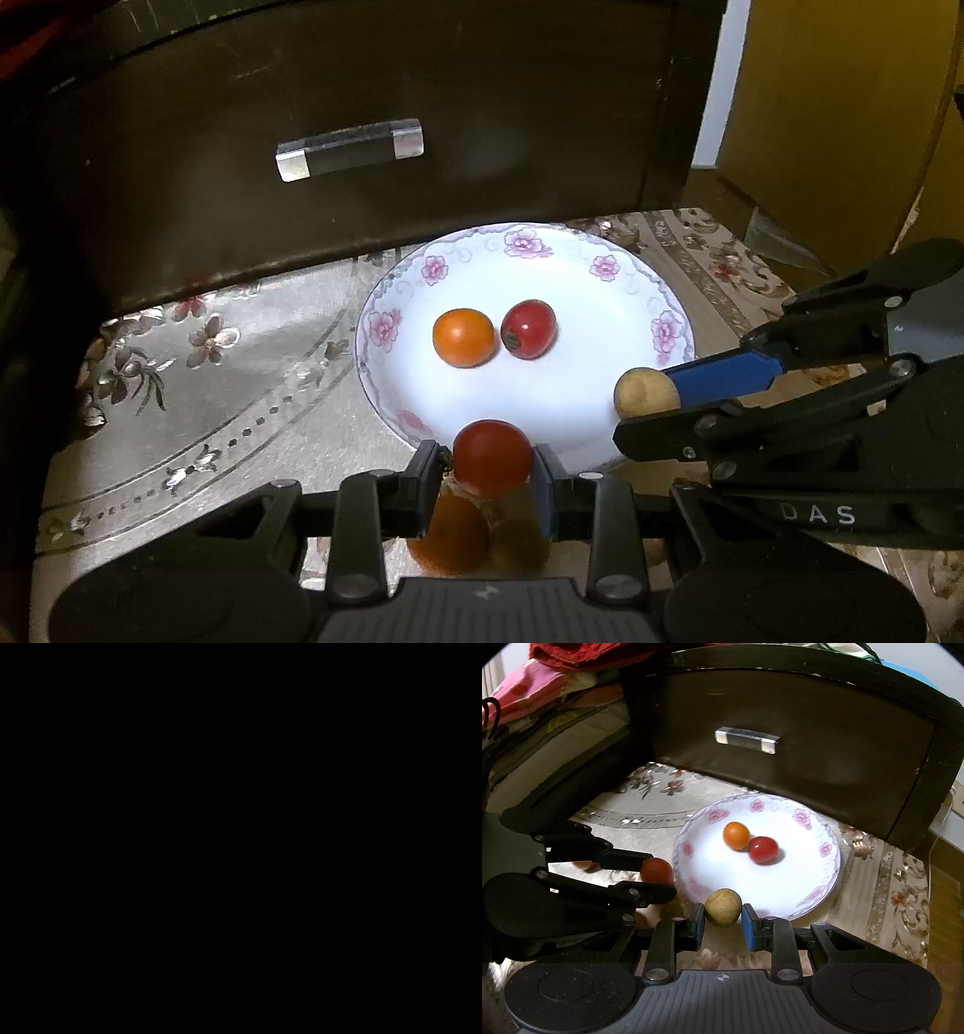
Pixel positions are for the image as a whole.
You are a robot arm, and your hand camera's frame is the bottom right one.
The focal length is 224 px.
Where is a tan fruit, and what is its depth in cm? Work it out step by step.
Location: (723, 907)
Edges: (709, 922), (737, 893)
Size in pixels = √((737 - 709)² + (922 - 893)²) = 40 px
Real size ≈ 2.7 cm
Depth = focal length × real size / size in pixels = 224 × 2.7 / 40 = 15.1 cm
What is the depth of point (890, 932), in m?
0.182
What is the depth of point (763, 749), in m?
0.261
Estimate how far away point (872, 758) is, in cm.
19.7
